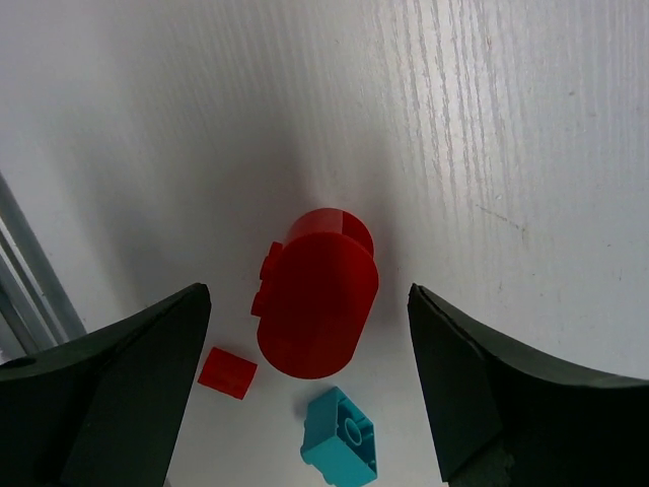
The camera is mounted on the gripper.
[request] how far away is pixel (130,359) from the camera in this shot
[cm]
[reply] 8.9cm
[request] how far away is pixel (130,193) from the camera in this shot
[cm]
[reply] 16.8cm
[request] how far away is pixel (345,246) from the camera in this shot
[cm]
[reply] 13.8cm
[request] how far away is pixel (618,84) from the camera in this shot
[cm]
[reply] 14.3cm
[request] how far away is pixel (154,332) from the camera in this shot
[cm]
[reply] 10.2cm
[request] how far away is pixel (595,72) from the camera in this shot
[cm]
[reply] 14.2cm
